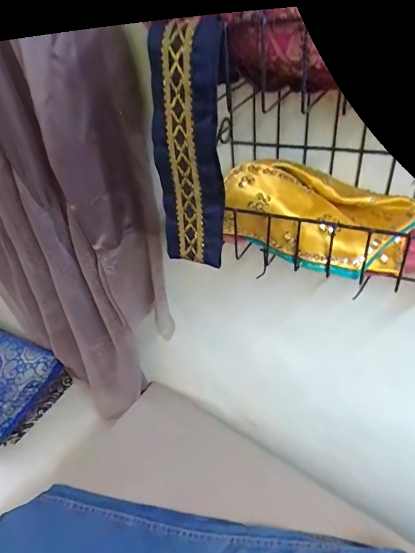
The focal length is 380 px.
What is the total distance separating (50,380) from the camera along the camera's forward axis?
888 mm

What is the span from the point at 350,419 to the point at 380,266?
0.400 meters

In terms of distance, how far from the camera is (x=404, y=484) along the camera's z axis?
1.921 ft

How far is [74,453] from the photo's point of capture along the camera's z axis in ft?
2.606

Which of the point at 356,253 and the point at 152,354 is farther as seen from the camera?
the point at 152,354

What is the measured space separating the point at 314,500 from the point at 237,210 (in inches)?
23.48

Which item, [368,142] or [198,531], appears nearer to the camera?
[368,142]

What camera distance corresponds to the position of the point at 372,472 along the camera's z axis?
61.0cm

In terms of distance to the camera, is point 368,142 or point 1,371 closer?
point 368,142

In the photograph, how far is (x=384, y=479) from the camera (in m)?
0.602

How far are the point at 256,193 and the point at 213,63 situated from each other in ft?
0.352

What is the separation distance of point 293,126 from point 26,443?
852 millimetres

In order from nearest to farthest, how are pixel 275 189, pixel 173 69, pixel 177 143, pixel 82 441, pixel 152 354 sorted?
pixel 173 69
pixel 177 143
pixel 275 189
pixel 152 354
pixel 82 441

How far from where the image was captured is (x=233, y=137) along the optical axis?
0.385 metres

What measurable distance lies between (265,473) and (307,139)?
607 mm

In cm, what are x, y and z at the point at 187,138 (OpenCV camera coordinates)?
(-1.4, -9.6, 26.2)

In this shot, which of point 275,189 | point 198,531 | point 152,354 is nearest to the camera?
point 275,189

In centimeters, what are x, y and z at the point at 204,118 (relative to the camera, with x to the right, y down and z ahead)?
(-0.2, -10.6, 25.1)

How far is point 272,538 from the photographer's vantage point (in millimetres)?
534

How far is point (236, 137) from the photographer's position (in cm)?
38.6

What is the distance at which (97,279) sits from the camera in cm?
56.9

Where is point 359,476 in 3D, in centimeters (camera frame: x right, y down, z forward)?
(25.2, 33.2, 62.4)

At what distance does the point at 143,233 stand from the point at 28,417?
599mm
